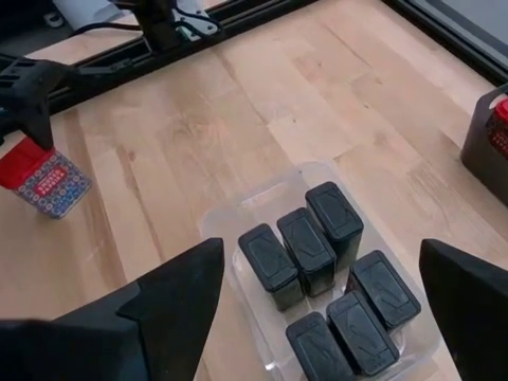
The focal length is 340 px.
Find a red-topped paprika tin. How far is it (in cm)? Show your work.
Pixel: (35, 173)
Endpoints: (25, 199), (57, 151)
Span in pixels = √((57 - 25)² + (199 - 151)²) = 58 px
Actual span ≈ 6.4 cm
Distance from the camera = focal length × actual span / span in pixels = 340 × 6.4 / 58 = 37.5 cm
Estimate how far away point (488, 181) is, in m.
0.386
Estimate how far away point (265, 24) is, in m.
0.593
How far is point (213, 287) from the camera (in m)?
0.092
